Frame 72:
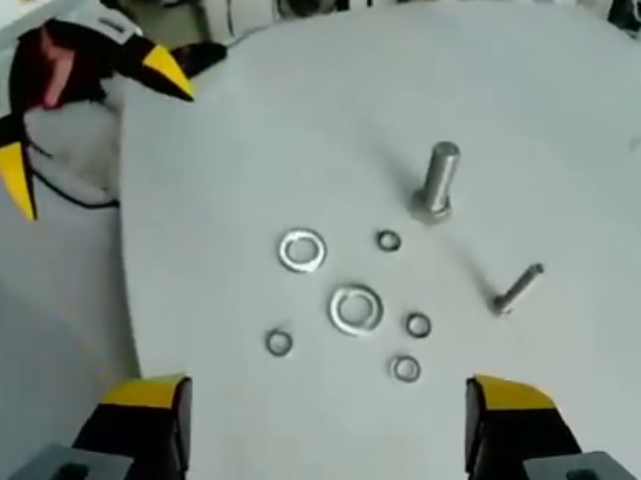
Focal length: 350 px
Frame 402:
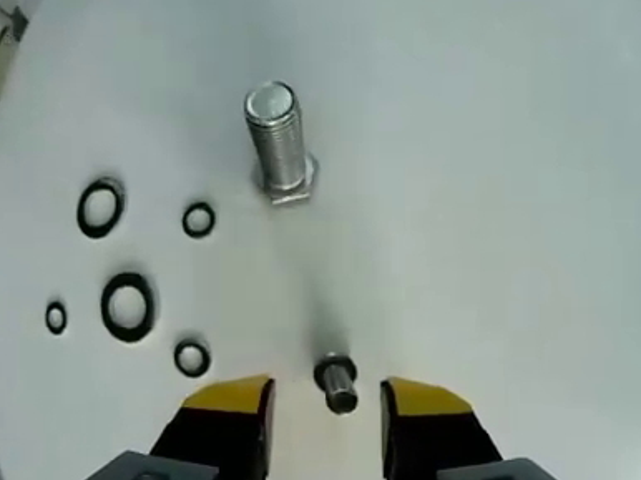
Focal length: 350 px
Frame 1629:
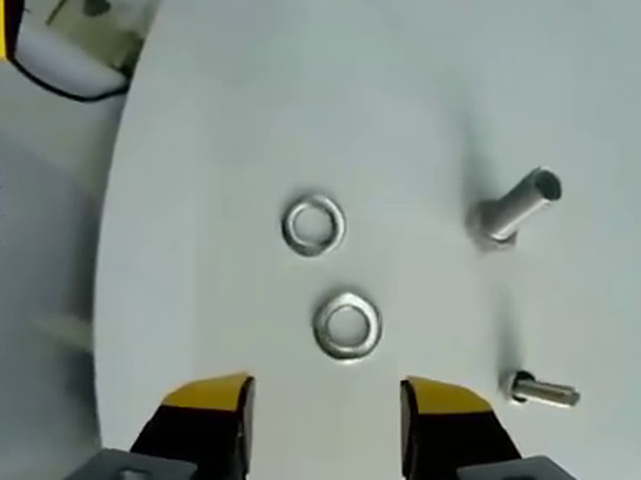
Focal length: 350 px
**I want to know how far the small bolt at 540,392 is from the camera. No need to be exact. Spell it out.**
five inches

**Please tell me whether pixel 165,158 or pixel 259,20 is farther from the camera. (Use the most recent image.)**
pixel 259,20

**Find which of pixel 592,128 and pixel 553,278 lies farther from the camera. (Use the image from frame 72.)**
pixel 592,128

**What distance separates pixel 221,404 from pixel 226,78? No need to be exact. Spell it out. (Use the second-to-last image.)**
seven inches

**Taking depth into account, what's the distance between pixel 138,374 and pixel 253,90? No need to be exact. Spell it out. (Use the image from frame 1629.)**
eight inches

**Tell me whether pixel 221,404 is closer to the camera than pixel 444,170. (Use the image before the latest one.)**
yes

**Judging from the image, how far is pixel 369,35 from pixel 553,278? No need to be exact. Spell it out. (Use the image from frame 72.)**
sixteen inches

